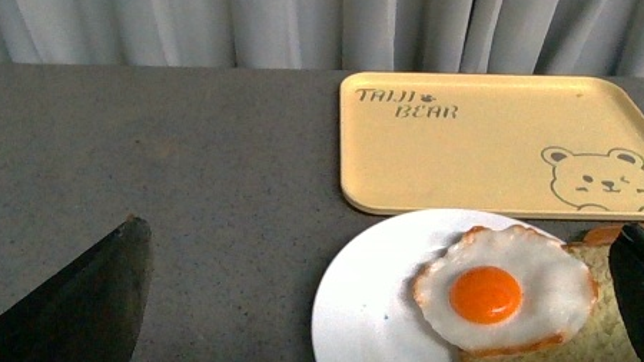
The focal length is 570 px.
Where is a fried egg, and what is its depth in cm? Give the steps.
Position in the image: (505, 292)
Endpoints: (455, 344), (557, 242)
Apparent span = √((557 − 455)² + (344 − 242)²) = 144 px
True span ≈ 9.0 cm
Distance = focal length × true span ÷ apparent span = 570 × 9.0 ÷ 144 = 35.6 cm
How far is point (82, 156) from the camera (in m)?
0.535
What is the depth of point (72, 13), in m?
0.671
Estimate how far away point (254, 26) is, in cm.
64.8
